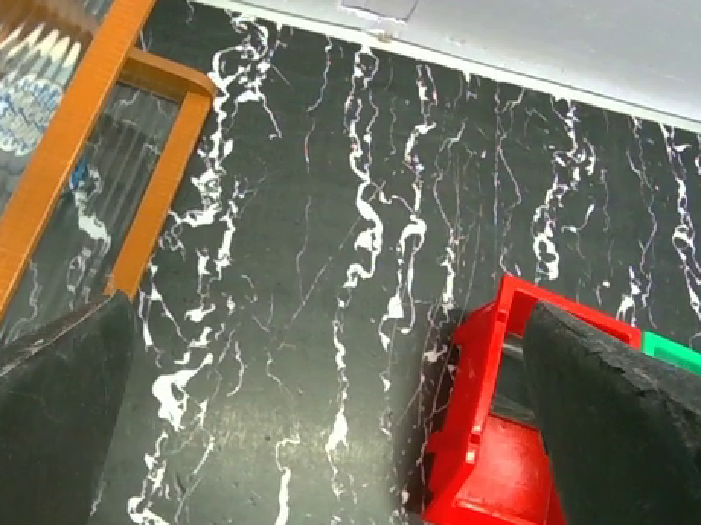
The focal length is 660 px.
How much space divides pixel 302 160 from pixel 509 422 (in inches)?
10.82

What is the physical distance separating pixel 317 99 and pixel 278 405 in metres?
0.271

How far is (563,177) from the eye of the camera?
63.8cm

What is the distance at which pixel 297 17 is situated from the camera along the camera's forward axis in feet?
1.995

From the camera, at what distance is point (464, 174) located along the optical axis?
606mm

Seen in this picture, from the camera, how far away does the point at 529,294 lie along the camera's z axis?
487 millimetres

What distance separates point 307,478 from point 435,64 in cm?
39.9

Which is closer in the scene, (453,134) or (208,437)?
(208,437)

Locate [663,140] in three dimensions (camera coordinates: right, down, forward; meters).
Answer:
(0.329, -0.129, 0.692)

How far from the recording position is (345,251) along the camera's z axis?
54.8cm

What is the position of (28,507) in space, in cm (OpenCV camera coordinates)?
(-4.9, 3.7, 10.0)

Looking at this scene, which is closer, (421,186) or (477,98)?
(421,186)

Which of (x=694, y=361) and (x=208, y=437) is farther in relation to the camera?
(x=694, y=361)

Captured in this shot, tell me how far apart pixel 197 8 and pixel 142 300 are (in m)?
0.275

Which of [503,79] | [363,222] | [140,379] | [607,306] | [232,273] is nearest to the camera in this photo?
[140,379]

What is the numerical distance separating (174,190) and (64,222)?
0.084m

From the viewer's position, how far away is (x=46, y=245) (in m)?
0.475

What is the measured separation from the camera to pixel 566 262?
60.7 centimetres

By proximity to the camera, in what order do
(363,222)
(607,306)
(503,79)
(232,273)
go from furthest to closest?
(503,79)
(607,306)
(363,222)
(232,273)

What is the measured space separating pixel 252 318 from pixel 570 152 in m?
0.359

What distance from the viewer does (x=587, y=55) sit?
65.3 centimetres

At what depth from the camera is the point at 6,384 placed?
93 mm

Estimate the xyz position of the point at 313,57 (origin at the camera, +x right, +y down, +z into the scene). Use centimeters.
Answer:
(-3.4, -19.0, 60.0)
